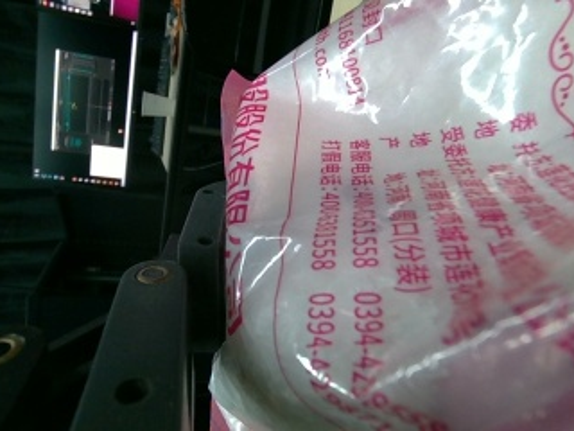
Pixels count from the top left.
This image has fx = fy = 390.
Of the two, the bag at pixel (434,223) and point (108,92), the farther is point (108,92).
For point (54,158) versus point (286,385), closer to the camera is point (286,385).
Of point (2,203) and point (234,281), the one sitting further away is point (2,203).
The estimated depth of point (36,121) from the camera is one hundred forty centimetres.
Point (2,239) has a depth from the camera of one hundred sixty-two centimetres.
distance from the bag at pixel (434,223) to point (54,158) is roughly one hundred sixty-six centimetres
